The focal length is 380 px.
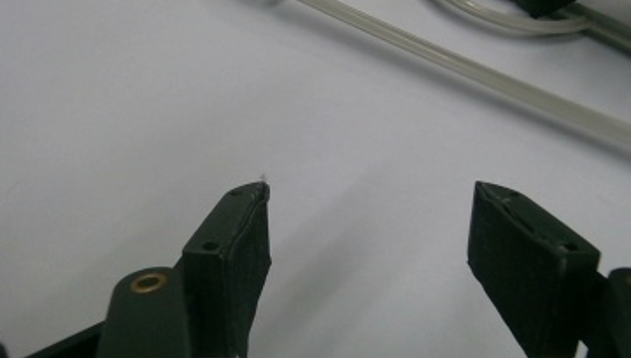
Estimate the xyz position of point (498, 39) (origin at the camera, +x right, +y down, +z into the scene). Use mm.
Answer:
(109, -83, 222)

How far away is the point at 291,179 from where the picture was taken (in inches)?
6.59

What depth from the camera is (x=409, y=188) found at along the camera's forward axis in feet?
0.552

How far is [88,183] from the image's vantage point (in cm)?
16.2

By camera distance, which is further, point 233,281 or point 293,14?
point 293,14

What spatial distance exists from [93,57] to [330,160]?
0.133m

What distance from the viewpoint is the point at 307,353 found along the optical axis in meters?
0.132

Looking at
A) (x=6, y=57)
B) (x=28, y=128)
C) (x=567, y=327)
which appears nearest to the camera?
(x=567, y=327)

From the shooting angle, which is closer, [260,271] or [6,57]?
[260,271]

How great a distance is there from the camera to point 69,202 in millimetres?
157

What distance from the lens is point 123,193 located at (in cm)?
16.0

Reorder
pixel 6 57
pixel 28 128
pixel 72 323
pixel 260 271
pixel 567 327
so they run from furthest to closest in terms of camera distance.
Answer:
pixel 6 57 > pixel 28 128 > pixel 72 323 > pixel 260 271 > pixel 567 327

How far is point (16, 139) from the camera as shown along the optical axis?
17.1cm

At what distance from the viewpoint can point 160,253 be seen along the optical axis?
148mm

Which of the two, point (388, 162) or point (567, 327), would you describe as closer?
point (567, 327)

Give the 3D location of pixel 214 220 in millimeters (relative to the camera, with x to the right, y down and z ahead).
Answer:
(-21, 9, 81)

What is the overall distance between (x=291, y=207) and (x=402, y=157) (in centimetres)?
5.7

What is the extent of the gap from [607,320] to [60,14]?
265mm

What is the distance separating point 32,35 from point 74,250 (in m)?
0.127

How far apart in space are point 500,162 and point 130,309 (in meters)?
0.168

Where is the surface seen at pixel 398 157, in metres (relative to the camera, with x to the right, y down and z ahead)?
(0.039, -0.010, 0.177)

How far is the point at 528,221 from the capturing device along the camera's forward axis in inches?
3.03

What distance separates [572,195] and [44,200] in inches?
9.01
